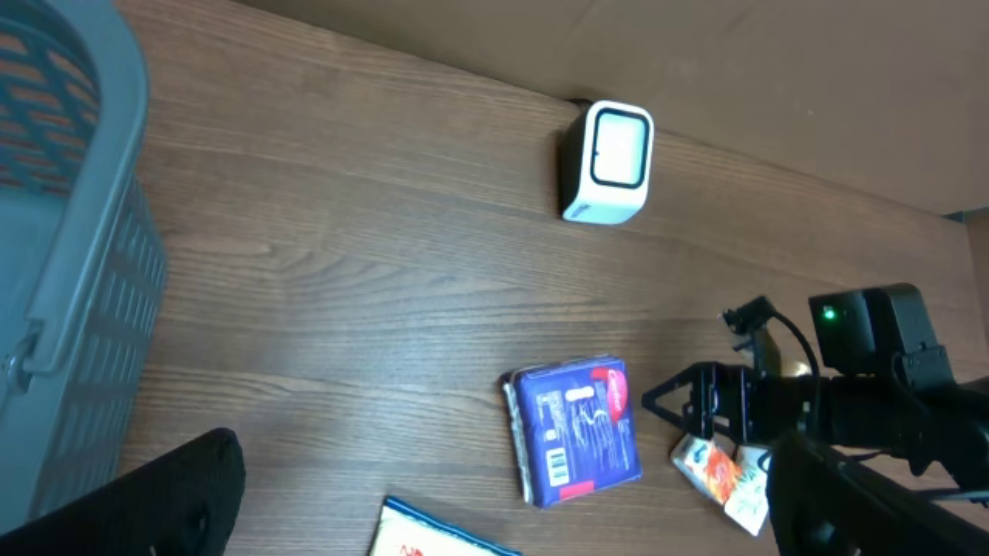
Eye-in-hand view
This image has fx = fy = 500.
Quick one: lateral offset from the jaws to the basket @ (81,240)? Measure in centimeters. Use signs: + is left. 16.8
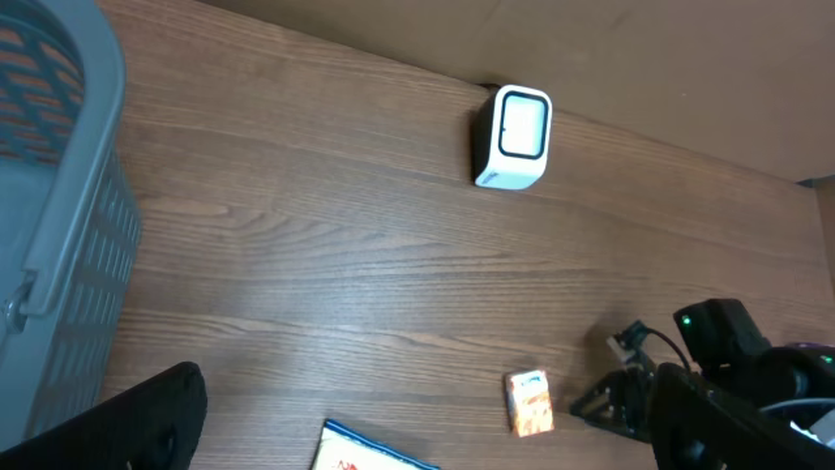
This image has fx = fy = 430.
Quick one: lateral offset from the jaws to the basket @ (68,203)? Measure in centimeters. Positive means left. 16.8
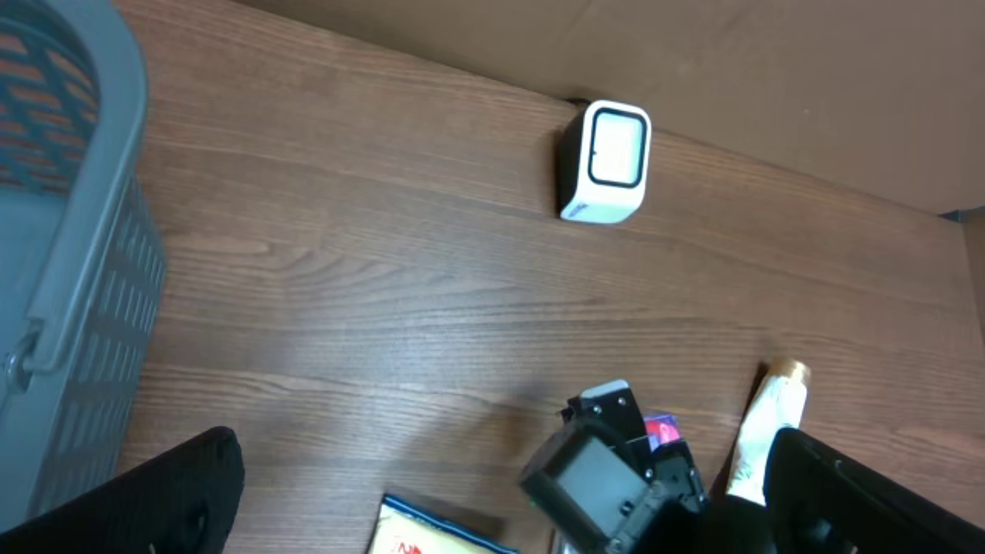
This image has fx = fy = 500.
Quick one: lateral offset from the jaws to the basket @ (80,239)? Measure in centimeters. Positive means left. 16.8
